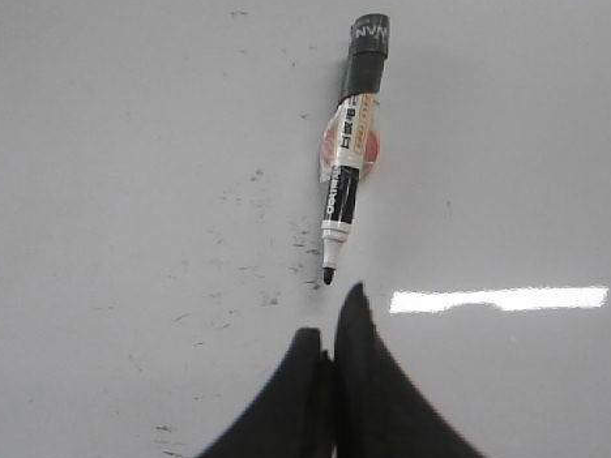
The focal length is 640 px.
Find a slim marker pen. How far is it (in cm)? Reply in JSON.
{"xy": [350, 153], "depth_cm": 31.9}
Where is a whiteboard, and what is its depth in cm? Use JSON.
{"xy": [78, 138], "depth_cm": 35.1}
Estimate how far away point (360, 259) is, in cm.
33.6
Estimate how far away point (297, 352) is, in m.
0.11
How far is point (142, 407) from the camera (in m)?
0.32
